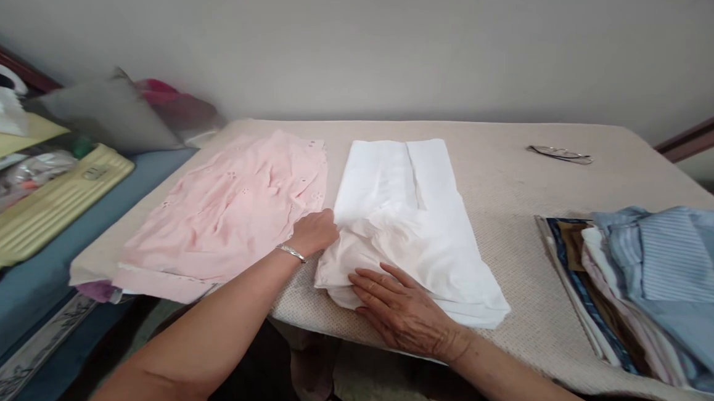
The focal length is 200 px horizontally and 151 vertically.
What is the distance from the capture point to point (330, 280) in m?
0.312

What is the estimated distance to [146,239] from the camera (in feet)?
1.113

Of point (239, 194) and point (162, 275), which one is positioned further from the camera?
point (239, 194)

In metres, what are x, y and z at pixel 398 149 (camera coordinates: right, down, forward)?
(0.114, -0.195, 0.608)

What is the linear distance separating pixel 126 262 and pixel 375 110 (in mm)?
916

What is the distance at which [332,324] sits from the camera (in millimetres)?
300

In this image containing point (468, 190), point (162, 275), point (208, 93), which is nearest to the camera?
point (162, 275)

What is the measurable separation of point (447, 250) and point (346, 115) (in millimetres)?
687

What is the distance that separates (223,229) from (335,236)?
254 mm

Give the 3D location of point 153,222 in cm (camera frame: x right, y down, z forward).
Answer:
(-46.7, 6.7, 37.0)

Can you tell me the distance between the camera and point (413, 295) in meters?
0.275

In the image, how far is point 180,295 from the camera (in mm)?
291

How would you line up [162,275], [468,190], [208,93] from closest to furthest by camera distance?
[162,275], [468,190], [208,93]

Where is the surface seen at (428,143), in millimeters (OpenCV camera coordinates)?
(198, -219, 621)

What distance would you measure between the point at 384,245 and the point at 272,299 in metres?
0.221

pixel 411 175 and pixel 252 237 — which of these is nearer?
pixel 252 237

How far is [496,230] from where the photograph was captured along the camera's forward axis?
1.466ft

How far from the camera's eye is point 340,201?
46.6 cm

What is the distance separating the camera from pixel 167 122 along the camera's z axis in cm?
59.3

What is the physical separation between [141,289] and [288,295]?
27.4cm

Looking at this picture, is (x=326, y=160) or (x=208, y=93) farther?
(x=208, y=93)

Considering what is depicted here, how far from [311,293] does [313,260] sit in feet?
0.239

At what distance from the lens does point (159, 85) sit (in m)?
0.596
